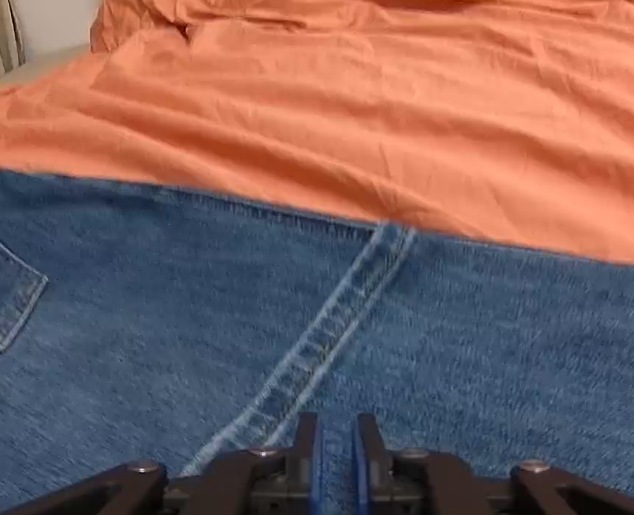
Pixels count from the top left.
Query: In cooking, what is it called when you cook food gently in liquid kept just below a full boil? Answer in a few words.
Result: Simmering
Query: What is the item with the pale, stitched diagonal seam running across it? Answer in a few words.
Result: A denim garment
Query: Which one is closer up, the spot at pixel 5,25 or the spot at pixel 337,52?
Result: The spot at pixel 337,52
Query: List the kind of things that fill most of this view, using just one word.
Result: Fabrics
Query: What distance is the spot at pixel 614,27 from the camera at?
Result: 559 mm
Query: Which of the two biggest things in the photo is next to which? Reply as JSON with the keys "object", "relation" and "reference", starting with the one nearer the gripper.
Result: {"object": "blue denim", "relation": "next to", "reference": "orange cloth"}
